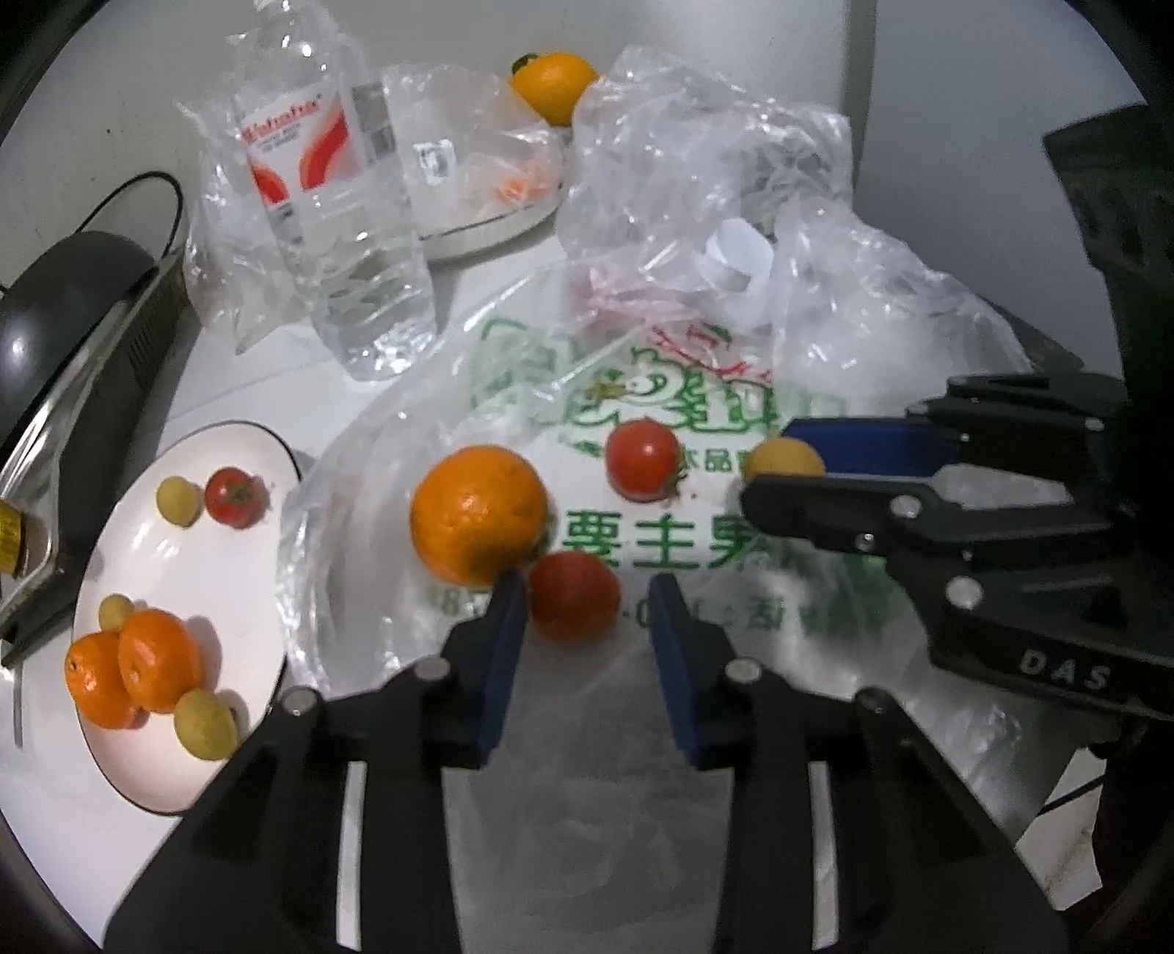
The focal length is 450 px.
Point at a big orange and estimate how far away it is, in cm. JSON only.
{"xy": [478, 512], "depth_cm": 12.0}
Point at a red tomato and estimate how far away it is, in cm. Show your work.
Position in the image: (574, 596)
Edges: (574, 550), (574, 643)
Apparent size = 643 − 550 = 93 px
Real size ≈ 2.7 cm
Depth = focal length × real size / apparent size = 450 × 2.7 / 93 = 13.1 cm
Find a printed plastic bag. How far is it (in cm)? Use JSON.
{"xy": [661, 543], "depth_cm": 15.3}
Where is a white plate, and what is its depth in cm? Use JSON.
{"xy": [221, 580], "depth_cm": 14.3}
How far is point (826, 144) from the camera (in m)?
0.14
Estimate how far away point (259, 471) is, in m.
0.16
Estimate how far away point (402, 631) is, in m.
0.12
